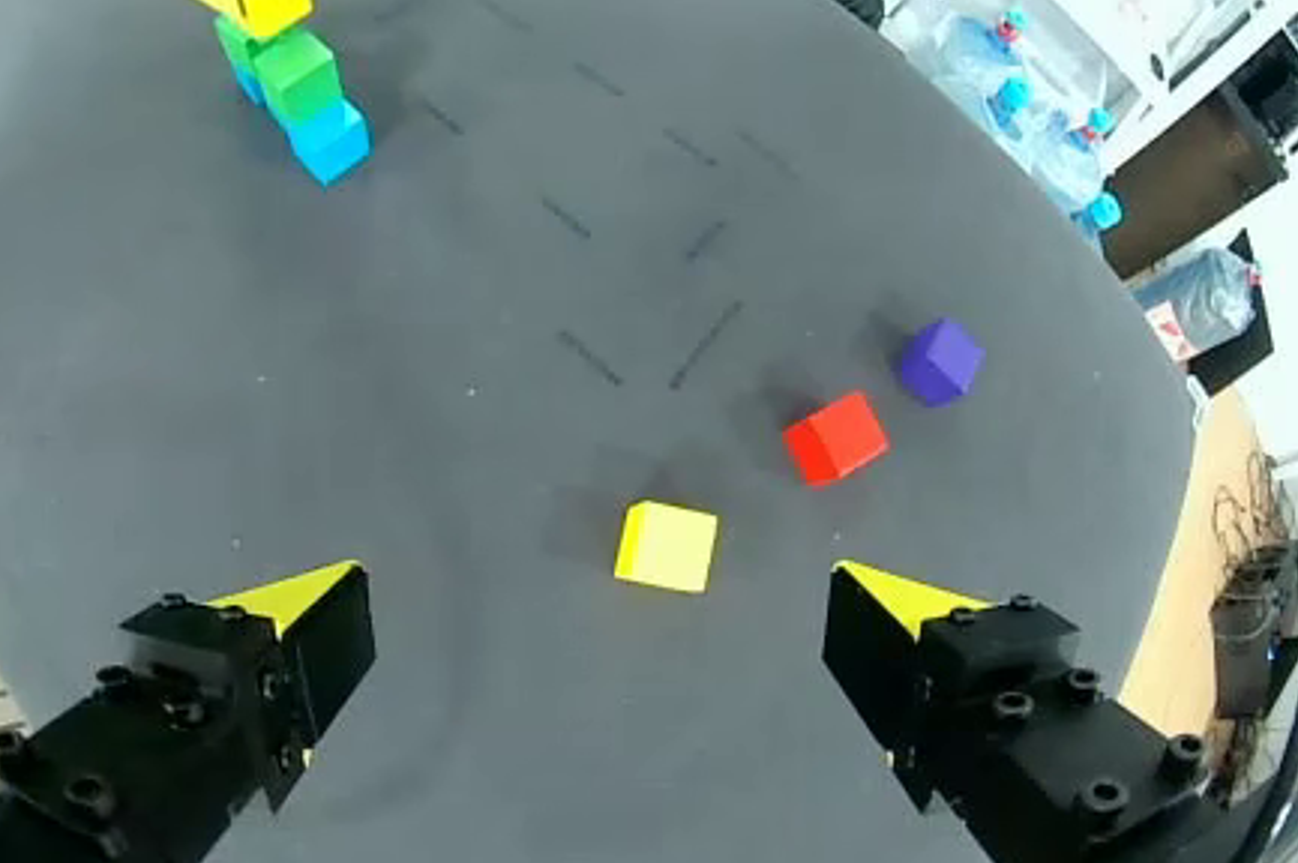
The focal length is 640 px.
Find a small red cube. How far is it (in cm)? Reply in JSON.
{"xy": [831, 444], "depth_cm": 25.7}
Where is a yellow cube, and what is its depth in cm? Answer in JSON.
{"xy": [666, 549], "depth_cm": 23.1}
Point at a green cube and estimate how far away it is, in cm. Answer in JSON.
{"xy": [298, 79], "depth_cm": 23.4}
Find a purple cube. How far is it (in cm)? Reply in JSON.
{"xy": [939, 364], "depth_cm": 28.2}
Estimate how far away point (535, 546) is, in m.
0.251
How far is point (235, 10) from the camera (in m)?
0.201
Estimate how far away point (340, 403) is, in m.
0.253
